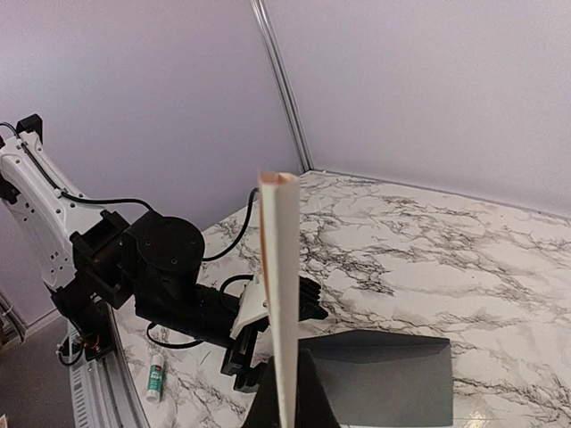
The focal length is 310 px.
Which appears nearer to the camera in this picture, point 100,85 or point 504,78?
point 504,78

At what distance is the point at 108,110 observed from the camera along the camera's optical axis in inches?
26.10

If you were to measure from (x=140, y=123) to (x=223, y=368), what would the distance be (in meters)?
0.659

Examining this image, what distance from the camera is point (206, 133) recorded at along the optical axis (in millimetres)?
838

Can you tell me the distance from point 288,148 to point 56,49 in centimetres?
77.0

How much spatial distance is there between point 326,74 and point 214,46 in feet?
1.093

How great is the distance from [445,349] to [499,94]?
46.8 centimetres

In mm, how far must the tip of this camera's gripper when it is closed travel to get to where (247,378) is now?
208

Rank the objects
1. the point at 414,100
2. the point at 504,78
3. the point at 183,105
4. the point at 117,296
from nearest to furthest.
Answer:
the point at 117,296 → the point at 504,78 → the point at 414,100 → the point at 183,105

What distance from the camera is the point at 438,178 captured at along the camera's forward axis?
2.161 ft

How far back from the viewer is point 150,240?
233mm

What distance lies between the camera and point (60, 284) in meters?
0.439

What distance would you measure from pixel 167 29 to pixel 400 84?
24.49 inches

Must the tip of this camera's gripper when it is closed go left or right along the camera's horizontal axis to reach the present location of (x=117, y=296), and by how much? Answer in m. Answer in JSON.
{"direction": "left", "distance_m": 0.160}

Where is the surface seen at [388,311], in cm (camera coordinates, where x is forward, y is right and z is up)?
(39.6, 15.4, -13.9)

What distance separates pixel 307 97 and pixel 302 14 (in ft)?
0.850

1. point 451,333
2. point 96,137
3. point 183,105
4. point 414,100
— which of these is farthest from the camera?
point 183,105

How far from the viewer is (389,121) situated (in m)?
0.704

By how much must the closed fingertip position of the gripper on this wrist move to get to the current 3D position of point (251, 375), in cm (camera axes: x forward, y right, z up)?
(17.5, -2.7, -10.7)

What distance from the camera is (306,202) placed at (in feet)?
2.576

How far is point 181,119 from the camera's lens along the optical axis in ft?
2.580

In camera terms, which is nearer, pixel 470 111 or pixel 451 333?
pixel 451 333

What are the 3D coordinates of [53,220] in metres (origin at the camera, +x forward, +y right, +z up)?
(0.275, -0.247, -0.010)

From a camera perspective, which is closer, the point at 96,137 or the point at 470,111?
the point at 470,111

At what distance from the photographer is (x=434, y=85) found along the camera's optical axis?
0.558 metres

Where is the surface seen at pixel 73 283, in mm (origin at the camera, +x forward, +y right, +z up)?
(463, -371, -131)

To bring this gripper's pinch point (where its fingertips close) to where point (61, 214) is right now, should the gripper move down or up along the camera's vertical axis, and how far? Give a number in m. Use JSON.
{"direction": "up", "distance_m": 0.049}
